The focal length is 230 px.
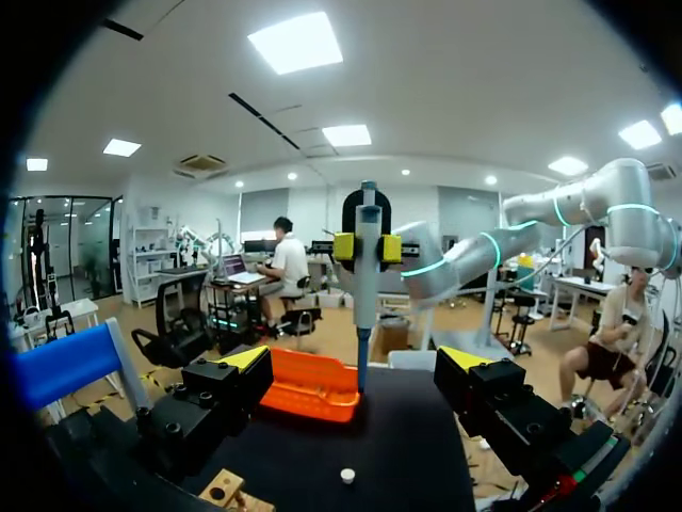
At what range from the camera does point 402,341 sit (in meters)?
2.202

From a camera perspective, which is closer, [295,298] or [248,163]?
[295,298]

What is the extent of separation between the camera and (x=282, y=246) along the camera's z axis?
93.68 inches

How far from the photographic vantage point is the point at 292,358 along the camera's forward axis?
0.548 meters

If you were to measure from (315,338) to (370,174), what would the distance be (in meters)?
3.430

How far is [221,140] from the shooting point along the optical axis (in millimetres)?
2485

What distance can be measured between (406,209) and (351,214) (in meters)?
5.089

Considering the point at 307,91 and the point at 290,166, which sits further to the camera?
the point at 290,166

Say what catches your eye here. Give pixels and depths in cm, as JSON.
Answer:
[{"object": "pipette", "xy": [366, 284], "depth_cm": 20.6}]

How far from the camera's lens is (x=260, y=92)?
160.6 centimetres

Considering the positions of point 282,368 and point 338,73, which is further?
point 338,73

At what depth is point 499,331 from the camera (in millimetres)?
2588

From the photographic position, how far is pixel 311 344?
243.9 cm

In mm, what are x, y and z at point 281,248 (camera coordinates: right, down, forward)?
(-761, -201, 2380)

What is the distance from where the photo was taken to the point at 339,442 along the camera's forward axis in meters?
0.345

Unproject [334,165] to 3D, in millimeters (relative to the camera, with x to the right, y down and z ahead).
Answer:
(-329, -1860, 3891)

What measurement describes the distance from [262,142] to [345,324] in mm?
2952

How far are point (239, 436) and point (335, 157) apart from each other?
3.968 m
